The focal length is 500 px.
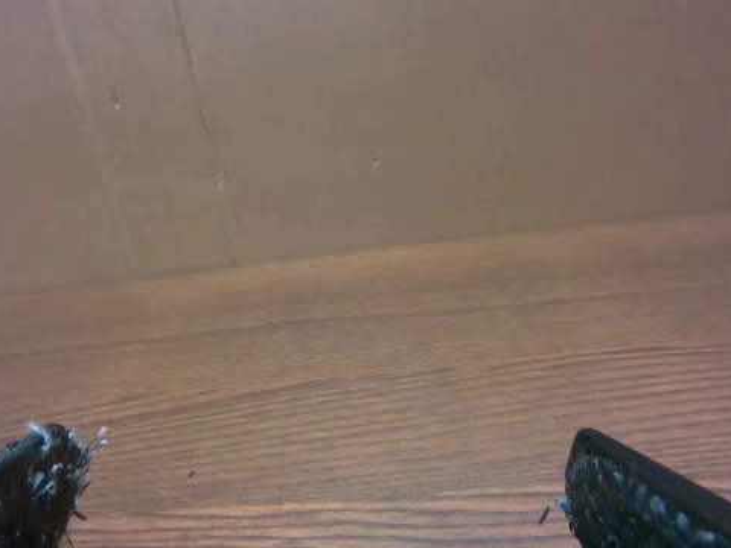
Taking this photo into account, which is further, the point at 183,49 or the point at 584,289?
the point at 183,49

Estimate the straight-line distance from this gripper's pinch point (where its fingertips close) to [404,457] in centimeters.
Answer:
25.1

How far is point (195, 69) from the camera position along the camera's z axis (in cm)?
54.3

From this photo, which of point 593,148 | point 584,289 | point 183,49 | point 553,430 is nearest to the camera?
point 553,430

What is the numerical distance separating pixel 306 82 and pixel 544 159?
0.956ft

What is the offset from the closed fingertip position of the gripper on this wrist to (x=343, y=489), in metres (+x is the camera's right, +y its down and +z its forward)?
(-0.007, 0.101, 0.215)

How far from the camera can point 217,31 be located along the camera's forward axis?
52.8cm

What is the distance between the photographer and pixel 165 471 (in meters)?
0.336

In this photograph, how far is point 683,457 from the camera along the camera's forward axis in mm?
307

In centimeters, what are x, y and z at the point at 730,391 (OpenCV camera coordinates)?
(24.6, 8.0, 35.2)

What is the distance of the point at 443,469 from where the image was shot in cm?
31.6

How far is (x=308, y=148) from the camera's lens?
0.585m

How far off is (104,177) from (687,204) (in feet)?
2.357

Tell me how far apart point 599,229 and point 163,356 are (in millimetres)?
517

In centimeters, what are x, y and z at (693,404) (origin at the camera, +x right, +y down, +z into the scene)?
(21.8, 8.7, 34.5)

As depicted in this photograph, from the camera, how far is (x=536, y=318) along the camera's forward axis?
0.457 metres

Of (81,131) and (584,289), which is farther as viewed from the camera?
(81,131)

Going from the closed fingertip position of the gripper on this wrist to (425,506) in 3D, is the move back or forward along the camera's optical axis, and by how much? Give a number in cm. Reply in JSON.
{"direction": "forward", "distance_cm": 19.9}

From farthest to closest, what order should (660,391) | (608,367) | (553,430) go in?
1. (608,367)
2. (660,391)
3. (553,430)

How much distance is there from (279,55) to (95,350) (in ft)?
1.232

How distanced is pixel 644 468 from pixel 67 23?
2.143 feet

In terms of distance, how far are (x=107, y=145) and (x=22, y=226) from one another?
17.2cm

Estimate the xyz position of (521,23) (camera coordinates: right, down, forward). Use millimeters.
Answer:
(165, -266, 533)

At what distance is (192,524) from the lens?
0.971ft

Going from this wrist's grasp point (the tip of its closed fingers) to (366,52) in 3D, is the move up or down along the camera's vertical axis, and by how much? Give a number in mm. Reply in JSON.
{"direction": "up", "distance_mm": 278}

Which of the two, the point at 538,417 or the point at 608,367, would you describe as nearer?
the point at 538,417

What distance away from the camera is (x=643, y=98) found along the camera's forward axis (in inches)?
22.42
